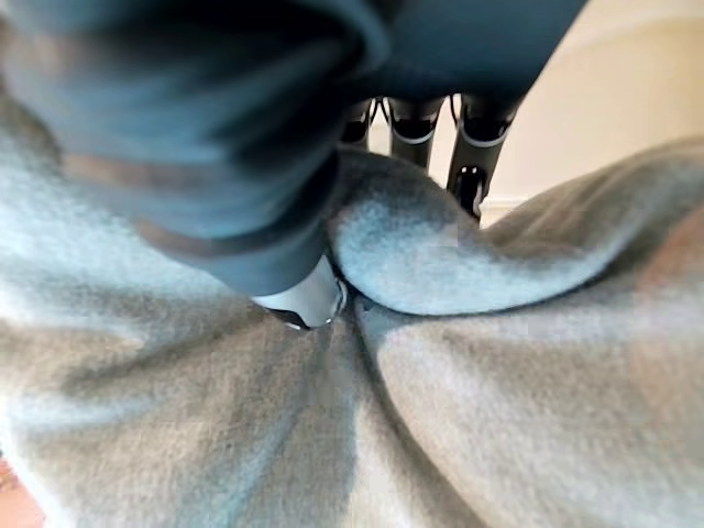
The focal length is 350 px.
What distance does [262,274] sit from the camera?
2.94 inches

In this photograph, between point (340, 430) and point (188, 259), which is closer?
point (188, 259)

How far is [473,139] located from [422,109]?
21 mm

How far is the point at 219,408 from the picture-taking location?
0.09 metres

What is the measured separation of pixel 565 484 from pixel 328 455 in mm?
55

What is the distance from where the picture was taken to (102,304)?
81 mm

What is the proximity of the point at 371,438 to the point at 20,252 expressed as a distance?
90 mm

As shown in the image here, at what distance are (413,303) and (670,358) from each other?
2.20 inches

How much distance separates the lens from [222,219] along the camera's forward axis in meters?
0.06

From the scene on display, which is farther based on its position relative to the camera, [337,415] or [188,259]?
[337,415]

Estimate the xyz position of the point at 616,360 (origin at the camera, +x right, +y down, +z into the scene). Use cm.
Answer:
(6.3, 1.9, 8.0)

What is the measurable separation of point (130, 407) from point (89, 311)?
0.02 meters

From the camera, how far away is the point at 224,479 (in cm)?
8.2

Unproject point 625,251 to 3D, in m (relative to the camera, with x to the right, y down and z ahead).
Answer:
(0.067, -0.006, 0.082)

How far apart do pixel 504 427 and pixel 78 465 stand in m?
0.10

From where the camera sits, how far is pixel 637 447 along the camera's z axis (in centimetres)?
7.4

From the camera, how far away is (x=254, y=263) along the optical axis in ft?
0.23

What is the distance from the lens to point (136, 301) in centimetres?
8.3

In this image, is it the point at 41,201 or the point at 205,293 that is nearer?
the point at 41,201

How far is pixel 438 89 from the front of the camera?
0.255 ft

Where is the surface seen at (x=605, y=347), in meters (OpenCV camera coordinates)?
(0.062, 0.016, 0.081)
